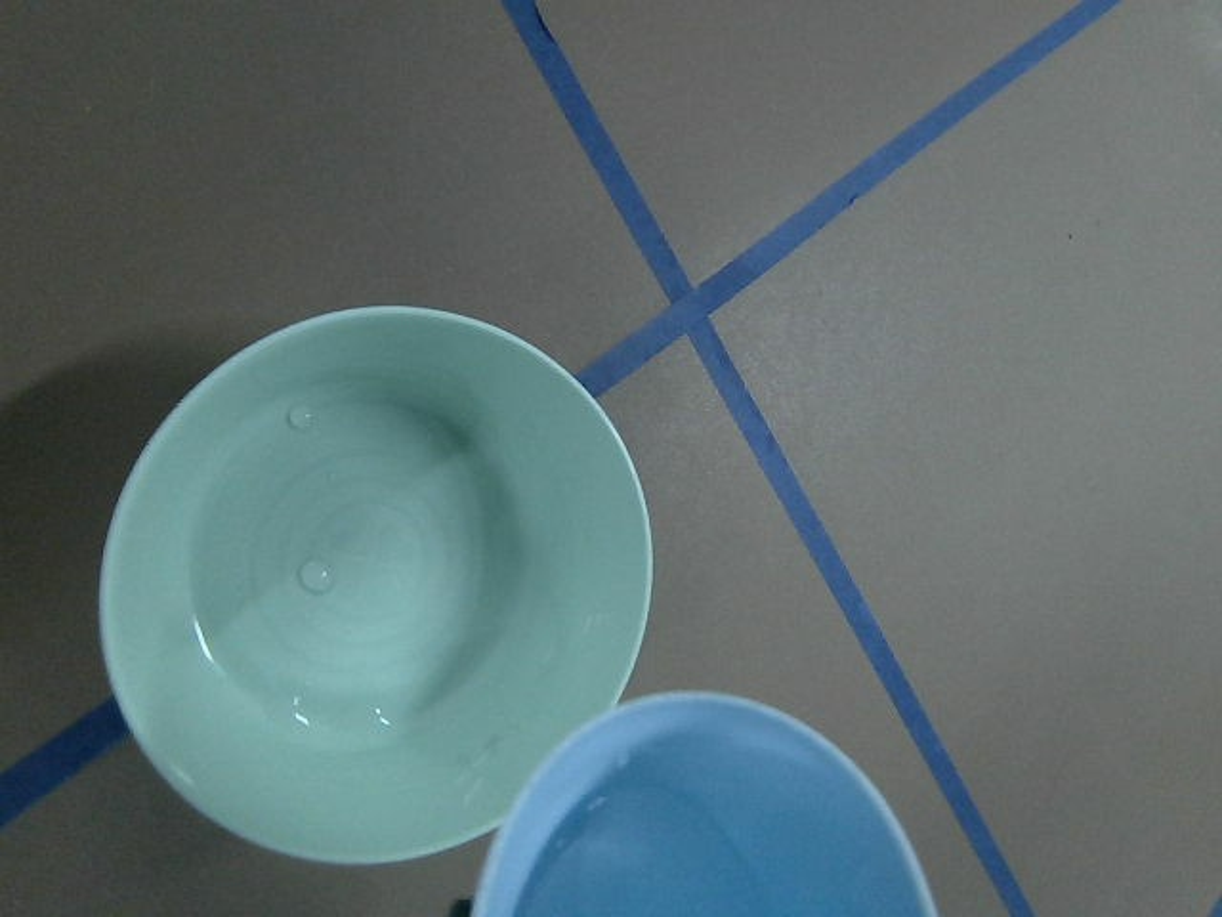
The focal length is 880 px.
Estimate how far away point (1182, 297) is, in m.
0.408
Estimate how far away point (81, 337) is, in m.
0.204
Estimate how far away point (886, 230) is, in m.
0.323
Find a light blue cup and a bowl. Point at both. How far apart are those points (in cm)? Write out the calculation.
Light blue cup: pixel (690, 803), depth ~ 17.3 cm
Bowl: pixel (379, 562), depth ~ 23.2 cm
Difference in the image plane ~ 8.6 cm
Depth difference = 23.2 - 17.3 = 5.9 cm
Total distance = sqrt(difference in the image plane**2 + depth difference**2) = sqrt(8.6**2 + 5.9**2) = 10.4 cm
